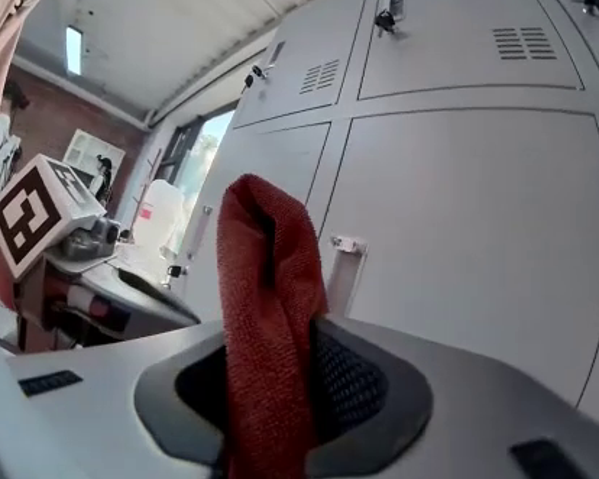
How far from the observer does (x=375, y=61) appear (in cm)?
23.7

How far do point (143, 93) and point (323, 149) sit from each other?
14.820 ft

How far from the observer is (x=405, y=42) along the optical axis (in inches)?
8.34

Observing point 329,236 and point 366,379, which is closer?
point 366,379

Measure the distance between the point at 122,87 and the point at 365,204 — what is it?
4946mm

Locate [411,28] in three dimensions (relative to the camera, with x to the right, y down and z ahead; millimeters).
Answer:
(169, -295, 209)

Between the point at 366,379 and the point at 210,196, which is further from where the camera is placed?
the point at 210,196

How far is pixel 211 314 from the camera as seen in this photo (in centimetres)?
31.2

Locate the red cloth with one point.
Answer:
(265, 326)

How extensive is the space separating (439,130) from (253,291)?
219mm

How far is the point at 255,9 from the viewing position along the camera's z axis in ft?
3.976

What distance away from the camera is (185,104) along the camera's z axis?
8.254ft

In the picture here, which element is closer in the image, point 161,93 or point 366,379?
point 366,379

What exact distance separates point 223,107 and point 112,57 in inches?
82.50

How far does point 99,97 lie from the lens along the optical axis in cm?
264.1

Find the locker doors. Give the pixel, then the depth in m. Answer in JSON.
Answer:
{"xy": [489, 210], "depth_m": 0.145}

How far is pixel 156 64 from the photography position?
6.729 feet

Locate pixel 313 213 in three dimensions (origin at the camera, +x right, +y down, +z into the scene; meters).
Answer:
(0.016, -0.029, 0.248)

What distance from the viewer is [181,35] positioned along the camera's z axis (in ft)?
5.087
